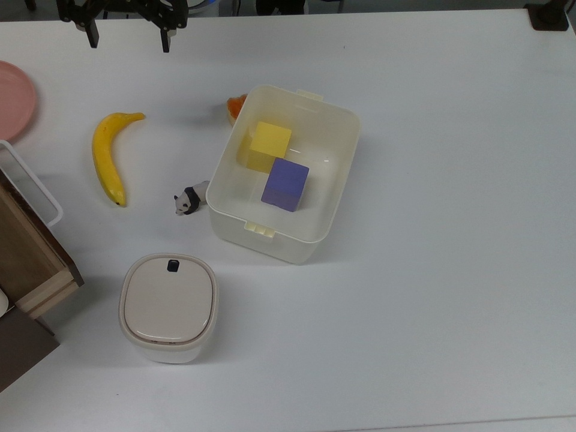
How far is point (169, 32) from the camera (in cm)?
65.2
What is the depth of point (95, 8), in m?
0.613
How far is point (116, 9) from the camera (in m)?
0.620
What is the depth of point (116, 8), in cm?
61.9
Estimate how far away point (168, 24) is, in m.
0.637
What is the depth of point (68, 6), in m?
0.620
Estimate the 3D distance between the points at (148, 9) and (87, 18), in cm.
7.8
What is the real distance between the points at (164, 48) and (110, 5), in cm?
8.7
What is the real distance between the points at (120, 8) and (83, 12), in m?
0.045
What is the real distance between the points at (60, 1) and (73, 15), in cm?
2.7
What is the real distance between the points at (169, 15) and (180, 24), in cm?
2.0
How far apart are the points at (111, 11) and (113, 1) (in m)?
0.016
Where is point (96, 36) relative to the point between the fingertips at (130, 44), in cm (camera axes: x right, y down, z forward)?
-4.3, -0.9, -0.2
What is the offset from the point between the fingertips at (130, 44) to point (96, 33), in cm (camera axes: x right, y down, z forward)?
-4.3, -1.2, -0.3
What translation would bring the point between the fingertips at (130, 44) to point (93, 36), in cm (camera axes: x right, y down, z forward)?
-4.3, -0.5, -1.4
